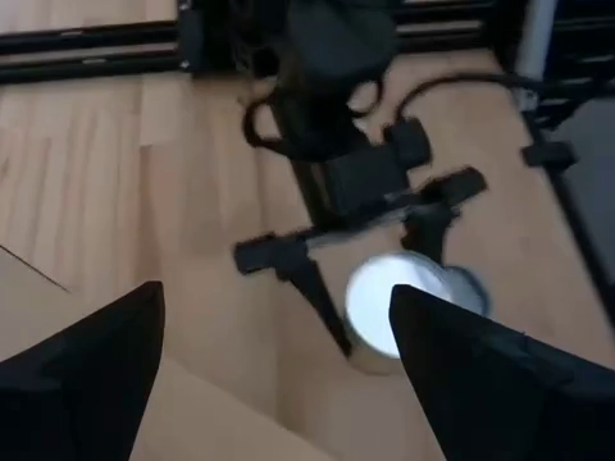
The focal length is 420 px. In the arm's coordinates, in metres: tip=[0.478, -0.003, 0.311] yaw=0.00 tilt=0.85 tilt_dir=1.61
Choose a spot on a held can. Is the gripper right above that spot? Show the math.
Held can: at (374, 301)
Spot straight below the gripper: (275, 415)
Error right in the image ≈ 0.062 m
Error up in the image ≈ 0.052 m
Image right, in the arm's axes = (cos(yaw), sin(yaw)) = (cos(0.00), sin(0.00)) = (1.000, 0.000)
Image up, in the arm's axes = (-sin(yaw), cos(yaw)) = (0.000, 1.000)
Move = error right × image right + error up × image up = 0.062 × (1.000, 0.000) + 0.052 × (0.000, 1.000) = (0.062, 0.052) m
New position = tip + move = (0.478, -0.003) + (0.062, 0.052) = (0.540, 0.049) m
Length of the move = √(0.062² + 0.052²) = 0.081 m
Lined up (within 0.02 m)? 0.081 ≥ 0.02, so no
